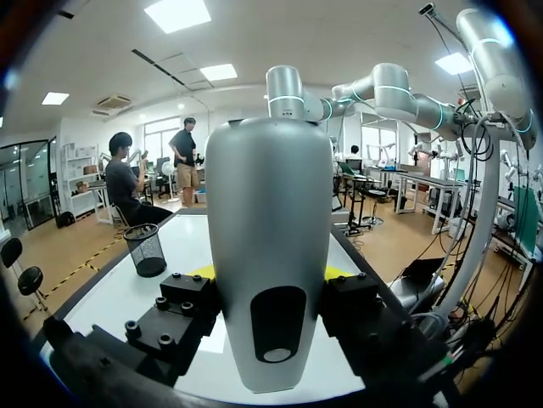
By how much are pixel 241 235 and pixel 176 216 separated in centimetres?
74.8

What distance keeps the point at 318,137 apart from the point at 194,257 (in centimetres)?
42.4

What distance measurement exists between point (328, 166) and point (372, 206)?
379.2 cm

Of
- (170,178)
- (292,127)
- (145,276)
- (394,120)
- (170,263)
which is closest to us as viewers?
(292,127)

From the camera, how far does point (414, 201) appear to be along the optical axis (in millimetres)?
2789

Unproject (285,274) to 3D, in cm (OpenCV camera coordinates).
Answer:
(0.6, 3.1, 6.9)

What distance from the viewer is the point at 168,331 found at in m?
0.04

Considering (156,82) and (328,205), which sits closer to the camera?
(328,205)

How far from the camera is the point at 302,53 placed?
2.06 meters

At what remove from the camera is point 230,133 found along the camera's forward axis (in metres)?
0.07

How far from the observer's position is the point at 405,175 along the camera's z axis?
8.325 ft

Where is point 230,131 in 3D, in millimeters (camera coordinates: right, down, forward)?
(-16, -26, 65)

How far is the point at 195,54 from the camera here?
6.038ft

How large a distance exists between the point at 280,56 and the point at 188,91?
231.9 centimetres

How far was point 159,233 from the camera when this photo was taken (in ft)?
1.71

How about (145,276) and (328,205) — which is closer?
(328,205)

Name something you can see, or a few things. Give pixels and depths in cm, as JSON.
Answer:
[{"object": "probe", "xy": [270, 239], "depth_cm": 6.7}]

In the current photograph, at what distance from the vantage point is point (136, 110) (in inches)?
125.79
